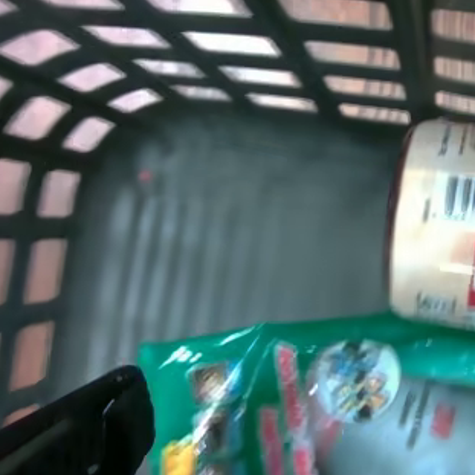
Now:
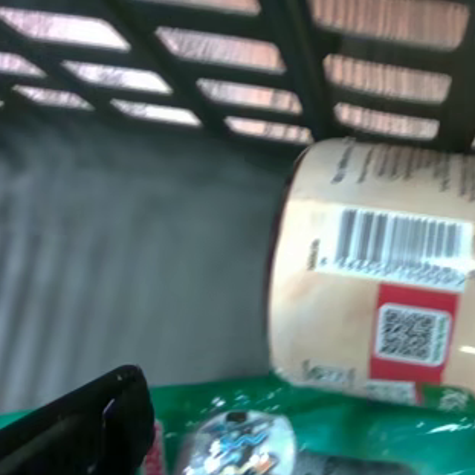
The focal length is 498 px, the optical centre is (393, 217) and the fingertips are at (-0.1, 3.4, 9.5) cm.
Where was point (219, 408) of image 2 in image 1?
[339, 339]
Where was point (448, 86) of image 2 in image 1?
out of view
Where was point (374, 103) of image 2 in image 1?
[469, 90]
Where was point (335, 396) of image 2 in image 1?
[435, 328]
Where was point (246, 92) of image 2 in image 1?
[363, 84]
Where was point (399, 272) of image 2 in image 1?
out of view
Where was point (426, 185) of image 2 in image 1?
out of view
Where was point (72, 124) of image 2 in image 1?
[211, 113]
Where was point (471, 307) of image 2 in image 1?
out of view
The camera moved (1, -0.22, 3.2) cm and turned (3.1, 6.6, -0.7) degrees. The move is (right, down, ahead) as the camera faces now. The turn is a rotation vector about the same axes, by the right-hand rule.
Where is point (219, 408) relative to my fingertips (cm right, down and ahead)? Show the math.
Same point in image 1: (339, 339)
Lens distortion: small
Without the rotation = (339, 339) rotated by (-3.1, -6.6, 0.7) degrees = (277, 370)
Shift in x = 277 - 219 = 58 px
Pixels from centre = 277 - 393 = -116 px
Depth = (focal length · move right - pixels from centre · move ahead) / shift = (498 · 1 - (-116) · 3.2) / 58 = (498 - (-371.2)) / 58 = 869.2 / 58 = 15.0 cm
Right of the camera = (x - centre x) · depth / focal length = (219 - 393) · 15.0 / 498 = -5.2 cm
Down from the camera = (y - centre y) · depth / focal length = (408 - 217) · 15.0 / 498 = 5.8 cm
From the fingertips = (right, down, depth) - fingertips = (-5.2, 5.8, 15.0) - (-0.1, 3.4, 9.5) = (-5.1, 2.4, 5.5) cm
Between the fingers? no
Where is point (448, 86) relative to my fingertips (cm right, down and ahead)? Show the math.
Same point in image 1: out of view, so can't triangulate
Depth ≈ 10.2 cm
Right of the camera = (x - centre x) · depth / focal length = (448 - 393) · 10.2 / 498 = 1.1 cm
Down from the camera = (y - centre y) · depth / focal length = (86 - 217) · 10.2 / 498 = -2.7 cm
From the fingertips = (right, down, depth) - fingertips = (1.1, -2.7, 10.2) - (-0.1, 3.4, 9.5) = (1.2, -6.1, 0.7) cm
Between the fingers? no
